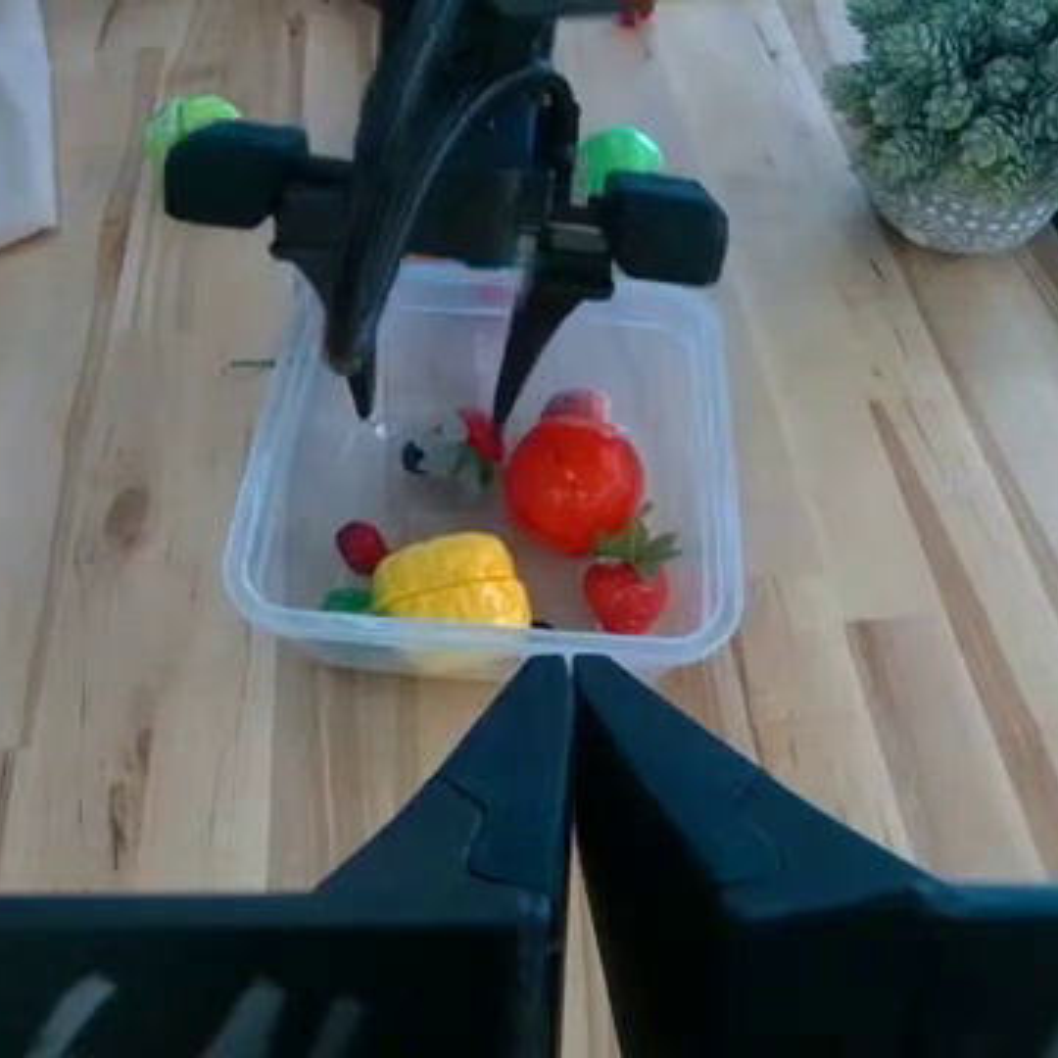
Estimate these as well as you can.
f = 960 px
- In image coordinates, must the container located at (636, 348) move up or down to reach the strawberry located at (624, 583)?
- down
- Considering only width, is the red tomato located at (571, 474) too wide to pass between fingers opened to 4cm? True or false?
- true
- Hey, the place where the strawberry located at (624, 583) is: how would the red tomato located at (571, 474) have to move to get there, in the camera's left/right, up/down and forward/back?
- 2.0cm to the right; 4.1cm down; 0.3cm back
